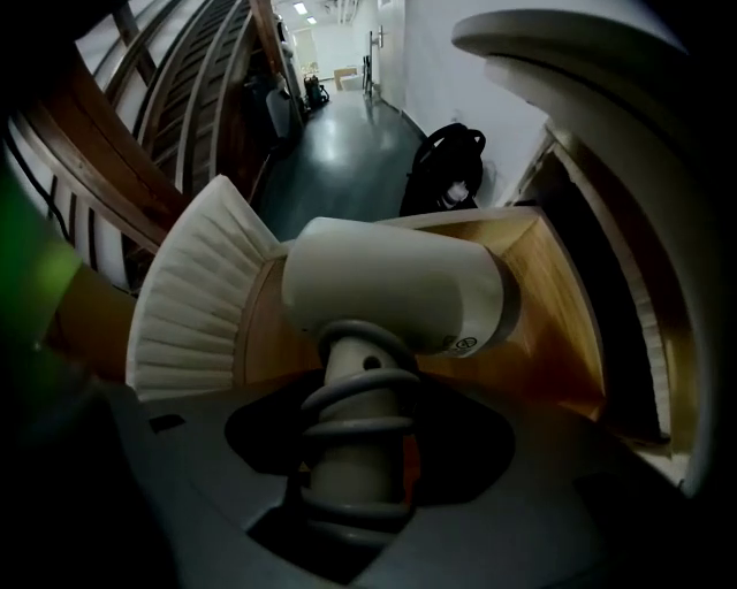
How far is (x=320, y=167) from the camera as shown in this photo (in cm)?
110.0

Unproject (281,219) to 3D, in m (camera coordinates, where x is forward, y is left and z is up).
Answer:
(0.943, 0.529, 0.431)

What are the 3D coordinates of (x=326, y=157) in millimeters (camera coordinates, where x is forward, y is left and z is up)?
(1142, 335, 1040)

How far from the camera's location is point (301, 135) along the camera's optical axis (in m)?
1.34

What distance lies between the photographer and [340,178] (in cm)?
103.3

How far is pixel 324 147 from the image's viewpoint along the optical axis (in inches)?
47.31

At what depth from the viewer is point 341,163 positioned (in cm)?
109.4

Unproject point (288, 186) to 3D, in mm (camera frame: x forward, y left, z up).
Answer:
(1043, 562, 720)

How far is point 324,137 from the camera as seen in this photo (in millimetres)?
1269

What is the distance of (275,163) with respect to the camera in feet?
3.82

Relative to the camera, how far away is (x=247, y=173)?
33.47 inches

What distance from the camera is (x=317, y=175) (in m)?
1.07
